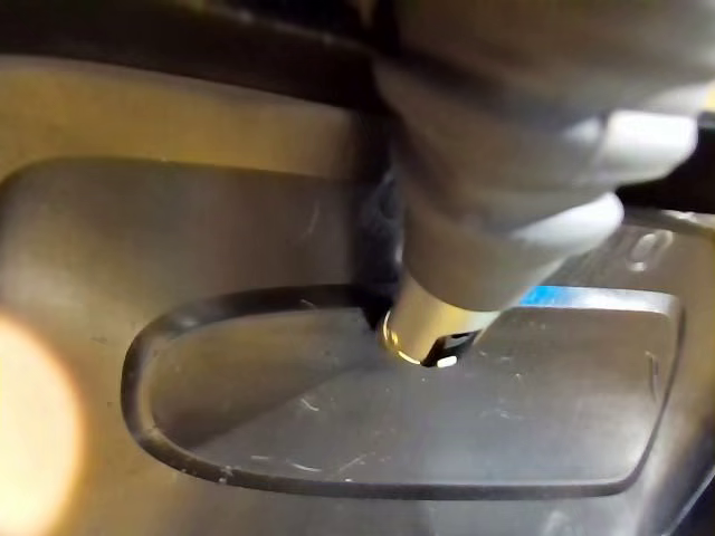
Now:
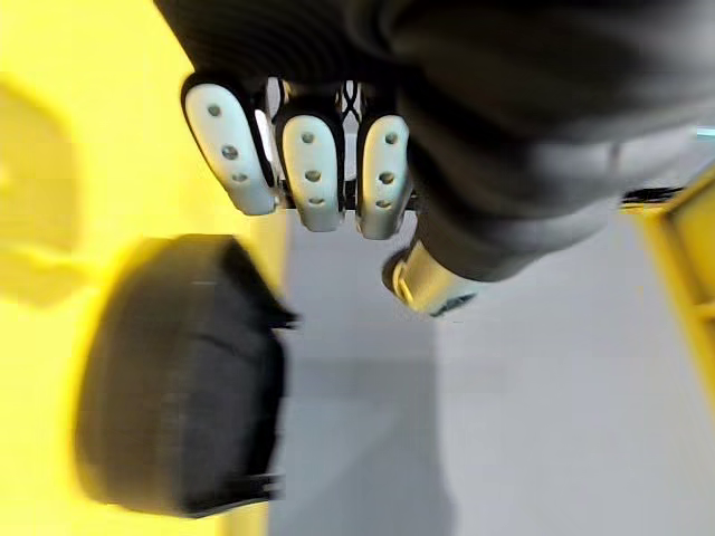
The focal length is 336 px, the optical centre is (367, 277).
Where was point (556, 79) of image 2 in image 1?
on the gripper
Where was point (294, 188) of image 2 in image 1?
moved
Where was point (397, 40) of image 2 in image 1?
on the gripper
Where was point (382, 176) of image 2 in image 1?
moved
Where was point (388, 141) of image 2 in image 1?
moved
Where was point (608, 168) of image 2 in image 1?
on the gripper
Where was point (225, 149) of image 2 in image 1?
moved
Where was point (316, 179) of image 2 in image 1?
moved
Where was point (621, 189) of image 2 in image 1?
on the gripper
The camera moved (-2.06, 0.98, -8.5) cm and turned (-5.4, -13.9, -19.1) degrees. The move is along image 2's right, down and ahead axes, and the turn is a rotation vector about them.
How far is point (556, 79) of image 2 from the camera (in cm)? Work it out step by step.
Same point in image 1: it moves with the camera, so can't triangulate
Estimated depth ≈ 4.5 cm
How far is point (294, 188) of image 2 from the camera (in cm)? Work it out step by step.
Same point in image 1: it moved, so can't triangulate
Estimated depth ≈ 10.6 cm
